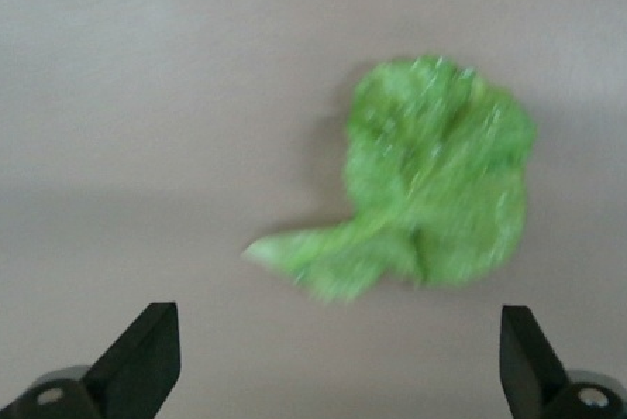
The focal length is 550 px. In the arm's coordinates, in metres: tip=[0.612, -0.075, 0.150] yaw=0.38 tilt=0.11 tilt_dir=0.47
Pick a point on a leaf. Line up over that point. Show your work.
Leaf: pixel (440, 179)
Where the gripper would land: (328, 218)
Error right in the picture: about 0.063 m
Error up in the picture: about 0.022 m
Picture right, in the arm's axes = (cos(yaw), sin(yaw)) = (cos(0.38), sin(0.38)) = (0.929, 0.371)
Picture up, in the arm's axes = (-sin(yaw), cos(yaw)) = (-0.371, 0.929)
Move = error right * picture right + error up * picture up = 0.063 * (0.929, 0.371) + 0.022 * (-0.371, 0.929) = (0.050, 0.044) m
Target = tip + move = (0.612, -0.075) + (0.050, 0.044) = (0.662, -0.031) m
Distance to move = sqrt(0.050^2 + 0.044^2) = 0.067 m
Lined up before moving (within 0.02 m)? 0.067 >= 0.02, so no
